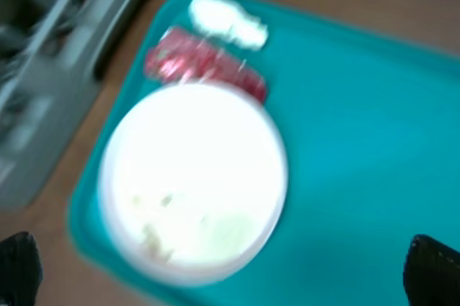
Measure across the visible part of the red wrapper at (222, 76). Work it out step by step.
True size ≈ 12.8 cm
Endpoints: (154, 48), (265, 94)
Size in pixels = √((265 - 154)² + (94 - 48)²) = 120 px
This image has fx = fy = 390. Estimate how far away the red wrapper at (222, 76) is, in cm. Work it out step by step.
Depth = focal length · true size / size in pixels = 390 · 12.8 / 120 = 41.6 cm
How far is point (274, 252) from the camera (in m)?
0.347
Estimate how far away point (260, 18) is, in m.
0.396
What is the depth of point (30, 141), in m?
0.386
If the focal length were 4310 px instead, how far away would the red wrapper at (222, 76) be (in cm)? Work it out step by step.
Depth = focal length · true size / size in pixels = 4310 · 12.8 / 120 = 459.7 cm
